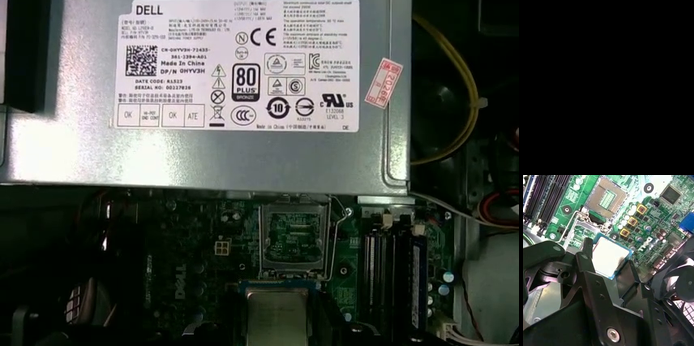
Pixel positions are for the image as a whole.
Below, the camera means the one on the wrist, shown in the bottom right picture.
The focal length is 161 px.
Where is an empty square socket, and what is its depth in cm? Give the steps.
Location: (607, 197)
Edges: (597, 212), (615, 184)
Size in pixels = √((615 - 597)² + (212 - 184)²) = 33 px
True size ≈ 4.0 cm
Depth = focal length × true size / size in pixels = 161 × 4.0 / 33 = 19.5 cm
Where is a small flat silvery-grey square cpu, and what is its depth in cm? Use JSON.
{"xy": [611, 254], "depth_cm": 14.9}
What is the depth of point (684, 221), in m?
0.216
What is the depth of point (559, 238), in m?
0.230
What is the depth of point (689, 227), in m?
0.205
